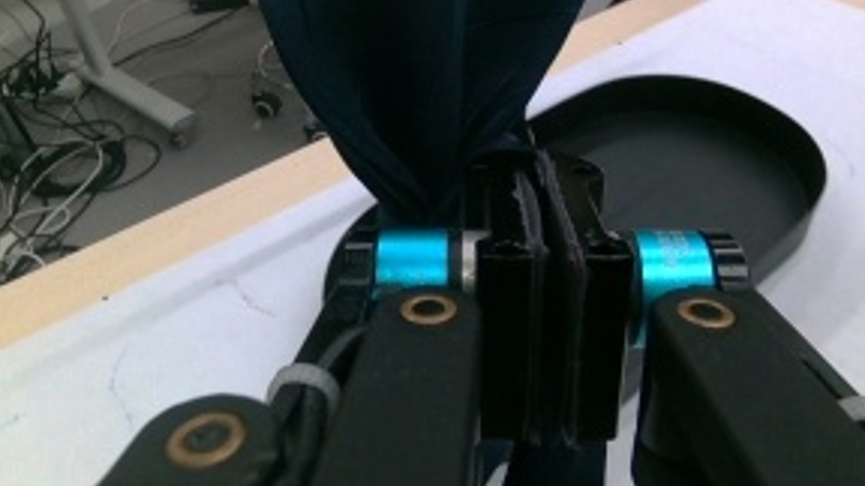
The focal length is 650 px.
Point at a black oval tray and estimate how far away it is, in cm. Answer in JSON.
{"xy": [731, 169], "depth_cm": 39.7}
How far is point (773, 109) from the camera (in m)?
0.392
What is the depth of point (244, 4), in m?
2.117
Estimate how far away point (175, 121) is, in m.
1.491
